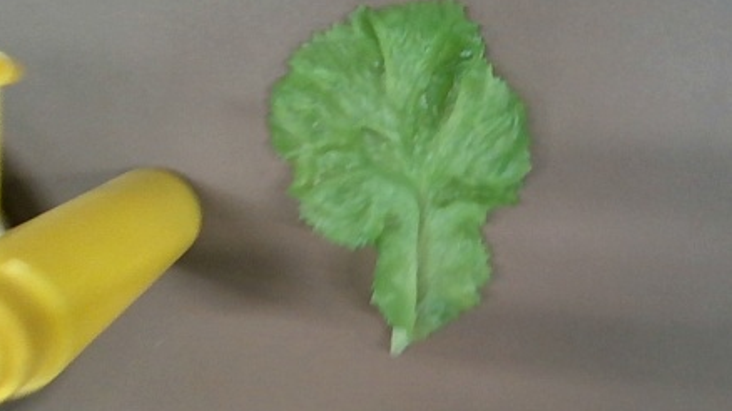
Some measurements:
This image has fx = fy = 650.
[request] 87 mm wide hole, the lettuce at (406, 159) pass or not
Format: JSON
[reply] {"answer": false}
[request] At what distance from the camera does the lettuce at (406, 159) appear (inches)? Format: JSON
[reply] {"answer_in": 11.8}
